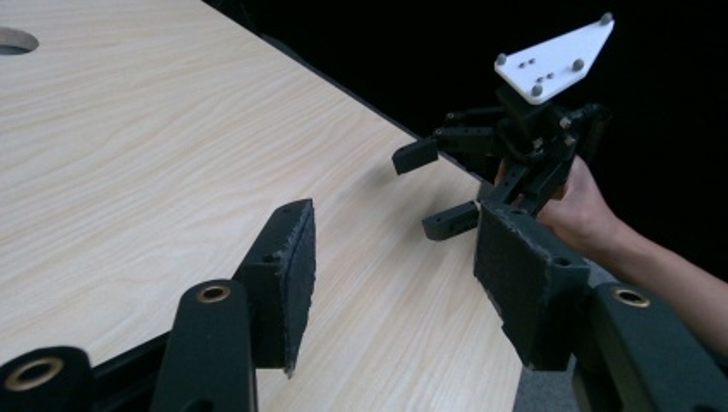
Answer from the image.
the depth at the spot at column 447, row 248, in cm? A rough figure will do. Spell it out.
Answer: thirty-four centimetres
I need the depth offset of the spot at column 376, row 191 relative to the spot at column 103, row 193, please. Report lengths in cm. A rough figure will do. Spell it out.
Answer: ten centimetres
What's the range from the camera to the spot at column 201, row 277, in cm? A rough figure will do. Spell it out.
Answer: twenty-four centimetres
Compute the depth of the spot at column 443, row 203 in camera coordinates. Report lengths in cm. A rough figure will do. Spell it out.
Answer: thirty-eight centimetres
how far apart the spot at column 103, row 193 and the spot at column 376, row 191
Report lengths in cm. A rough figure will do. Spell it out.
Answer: twenty-two centimetres
